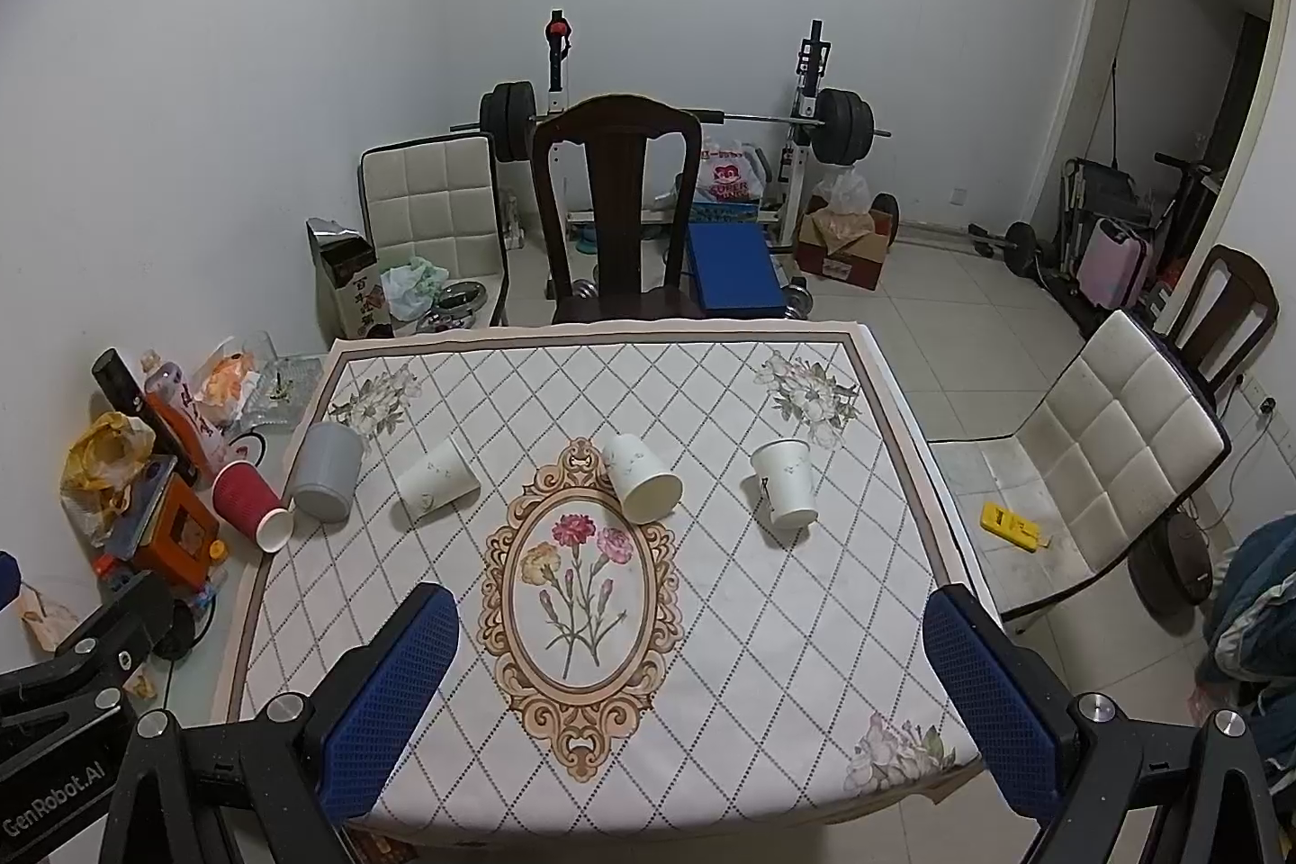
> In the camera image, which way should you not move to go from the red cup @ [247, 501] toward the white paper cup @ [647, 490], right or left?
left
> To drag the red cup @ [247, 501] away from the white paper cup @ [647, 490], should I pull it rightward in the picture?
no
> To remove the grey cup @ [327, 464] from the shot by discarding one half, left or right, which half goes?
left
